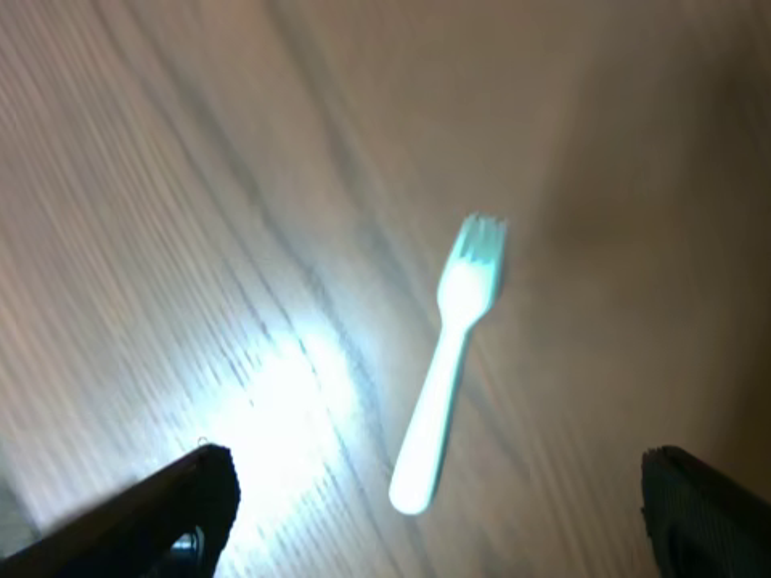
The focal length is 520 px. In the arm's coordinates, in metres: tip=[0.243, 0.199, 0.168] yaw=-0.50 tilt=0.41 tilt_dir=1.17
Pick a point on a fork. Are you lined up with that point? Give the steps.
Fork: pixel (471, 275)
Where the gripper would land: (444, 337)
Offset right in the image ≈ 0.014 m
Offset up in the image ≈ 0.034 m
Image right, in the arm's axes = (cos(yaw), sin(yaw)) = (cos(-0.50), sin(-0.50)) = (0.878, -0.479)
Image up, in the arm's axes = (-sin(yaw), cos(yaw)) = (0.479, 0.878)
Move = offset right × image right + offset up × image up = 0.014 × (0.878, -0.479) + 0.034 × (0.479, 0.878) = (0.029, 0.023) m
Target = tip + move = (0.243, 0.199) + (0.029, 0.023) = (0.272, 0.222) m
Distance to move = √(0.029² + 0.023²) = 0.037 m
Lined up (within 0.02 m)? 0.037 ≥ 0.02, so no
